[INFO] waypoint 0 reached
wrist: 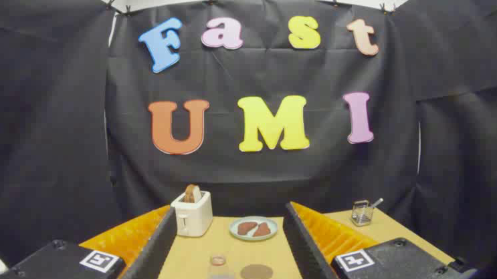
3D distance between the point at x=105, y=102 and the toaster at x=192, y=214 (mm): 871
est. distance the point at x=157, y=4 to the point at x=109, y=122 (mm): 1072
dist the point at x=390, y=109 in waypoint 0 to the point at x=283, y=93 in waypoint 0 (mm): 641
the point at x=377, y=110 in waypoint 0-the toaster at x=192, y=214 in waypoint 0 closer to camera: toaster at x=192, y=214 in waypoint 0
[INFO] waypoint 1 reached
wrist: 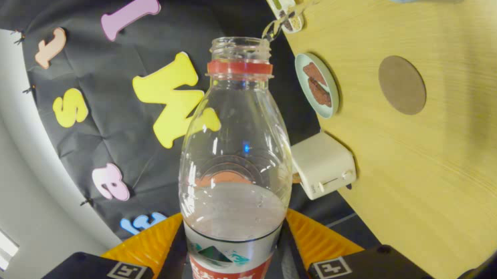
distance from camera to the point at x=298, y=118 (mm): 820
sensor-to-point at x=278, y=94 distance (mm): 783
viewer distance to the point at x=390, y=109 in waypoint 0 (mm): 1017
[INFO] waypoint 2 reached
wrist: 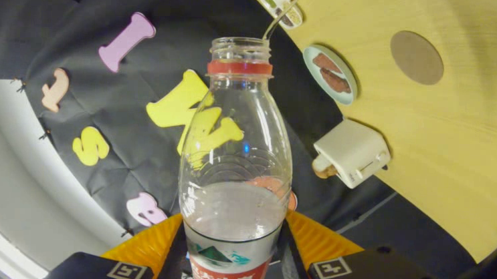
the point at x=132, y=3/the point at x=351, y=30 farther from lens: point at x=132, y=3
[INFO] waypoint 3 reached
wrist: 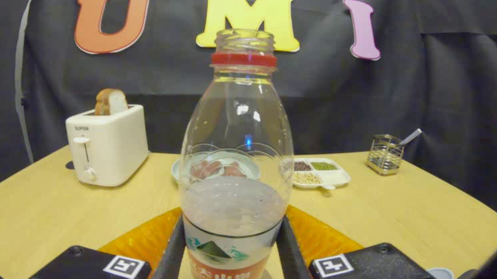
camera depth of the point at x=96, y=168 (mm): 362
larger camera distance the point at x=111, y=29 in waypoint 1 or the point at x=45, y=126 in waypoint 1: point at x=45, y=126 in waypoint 1
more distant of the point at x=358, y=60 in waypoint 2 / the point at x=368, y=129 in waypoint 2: point at x=368, y=129 in waypoint 2
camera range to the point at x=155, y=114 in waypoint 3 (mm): 660
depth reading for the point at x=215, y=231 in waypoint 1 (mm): 100
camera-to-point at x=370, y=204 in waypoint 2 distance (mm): 966
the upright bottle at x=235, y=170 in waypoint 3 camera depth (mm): 92
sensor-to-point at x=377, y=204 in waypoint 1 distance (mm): 500
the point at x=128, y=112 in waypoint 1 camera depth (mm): 775
